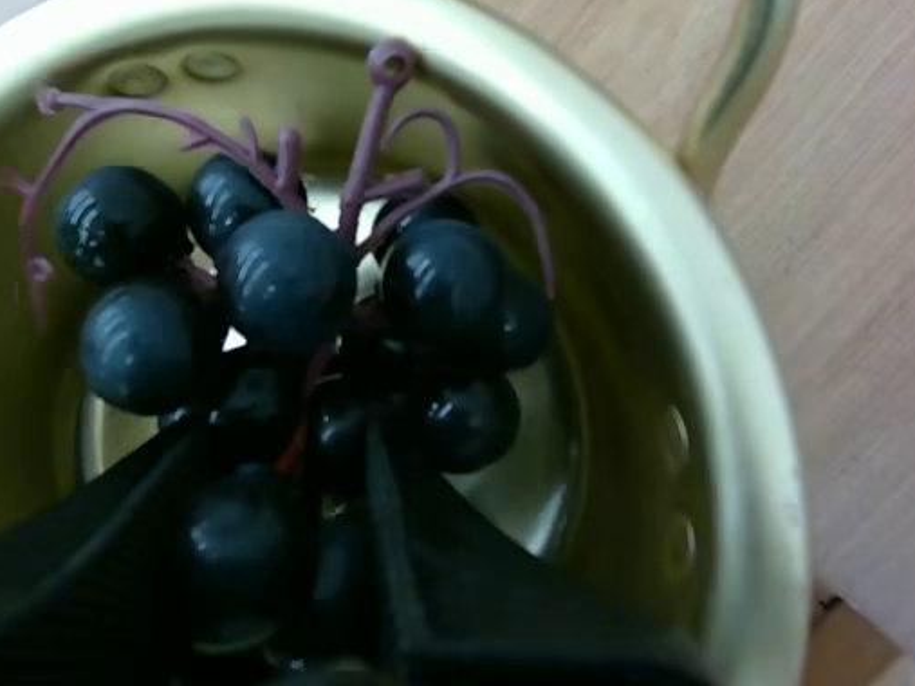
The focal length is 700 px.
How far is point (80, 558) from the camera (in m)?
0.07
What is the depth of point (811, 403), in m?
0.14
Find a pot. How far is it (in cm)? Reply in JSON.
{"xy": [692, 416], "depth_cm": 8.7}
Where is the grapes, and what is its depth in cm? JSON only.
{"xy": [293, 345], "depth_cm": 10.0}
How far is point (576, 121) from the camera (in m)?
0.09
